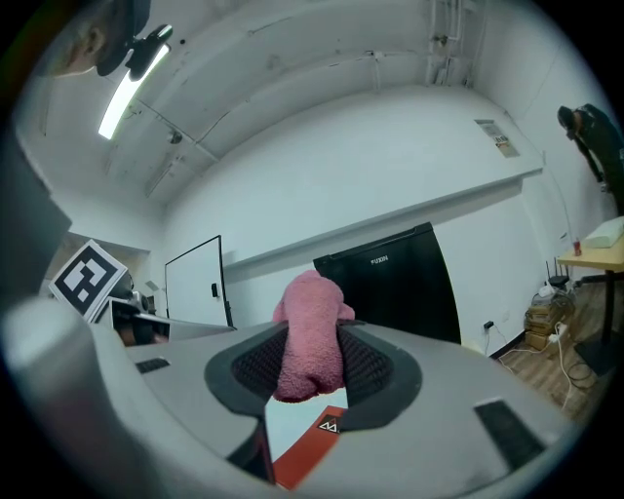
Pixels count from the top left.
Input: Between the spot at pixel (x=343, y=373) and the spot at pixel (x=363, y=241), what's the distance?
a. 105.9 cm
b. 69.0 cm
c. 45.0 cm
Output: a.
Input: In this image, which is closer: the spot at pixel (x=341, y=116) or the spot at pixel (x=343, y=373)?
a. the spot at pixel (x=341, y=116)
b. the spot at pixel (x=343, y=373)
Output: b.
Input: How much distance separates the camera from the spot at pixel (x=391, y=301)?
a. 73.8 cm
b. 20.5 cm
c. 38.9 cm
Output: c.
Input: How far away from the viewer does the spot at pixel (x=363, y=241) sit?
a. 23.2 cm
b. 49.8 cm
c. 107.0 cm
d. 230.0 cm
Output: c.
Input: Depth check: which is nearer the camera, the spot at pixel (x=321, y=372) or the spot at pixel (x=408, y=137)?
a. the spot at pixel (x=321, y=372)
b. the spot at pixel (x=408, y=137)
Output: a.
Input: Distance from the spot at pixel (x=408, y=137) to the spot at pixel (x=341, y=116)?
a. 155.5 cm
b. 71.1 cm
c. 32.5 cm
Output: b.
Input: What depth would a depth sensor at the camera report for the spot at pixel (x=265, y=251)?
a. 63.9 cm
b. 210.4 cm
c. 115.9 cm
Output: c.
Input: How distant is the spot at pixel (x=391, y=301) from the spot at pixel (x=265, y=251)?
a. 59.4 cm
b. 99.1 cm
Output: b.
